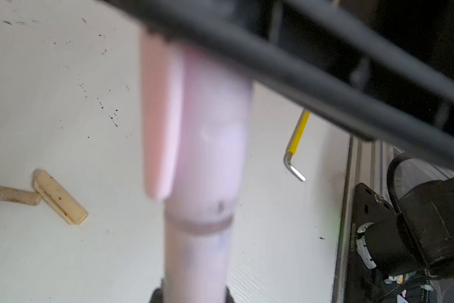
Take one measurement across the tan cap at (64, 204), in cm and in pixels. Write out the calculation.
Actual size ≈ 6.1 cm
Edges: (33, 173), (82, 222)
Size in pixels = √((82 - 33)² + (222 - 173)²) = 69 px
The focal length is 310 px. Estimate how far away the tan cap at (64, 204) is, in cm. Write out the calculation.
Depth = focal length × actual size / size in pixels = 310 × 6.1 / 69 = 27.4 cm
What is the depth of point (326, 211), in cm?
43.5
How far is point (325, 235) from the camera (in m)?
0.412
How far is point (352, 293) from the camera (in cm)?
36.9
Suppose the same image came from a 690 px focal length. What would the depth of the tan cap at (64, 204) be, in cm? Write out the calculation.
Depth = focal length × actual size / size in pixels = 690 × 6.1 / 69 = 61.0 cm
